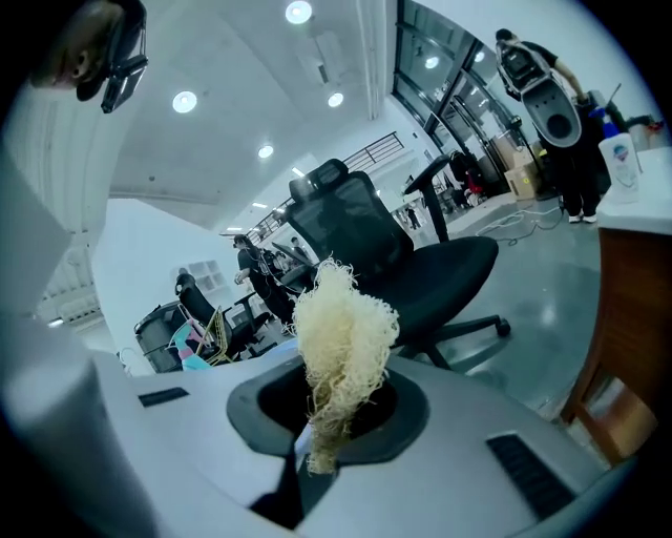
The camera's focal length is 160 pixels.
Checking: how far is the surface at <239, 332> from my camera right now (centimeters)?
119.5 centimeters
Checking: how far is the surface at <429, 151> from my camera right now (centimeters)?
352.8 centimeters
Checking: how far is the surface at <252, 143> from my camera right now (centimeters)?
420.4 centimeters
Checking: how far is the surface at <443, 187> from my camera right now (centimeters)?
373.0 centimeters
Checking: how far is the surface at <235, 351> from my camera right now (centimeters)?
115.4 centimeters
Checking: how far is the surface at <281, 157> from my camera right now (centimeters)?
512.6 centimeters
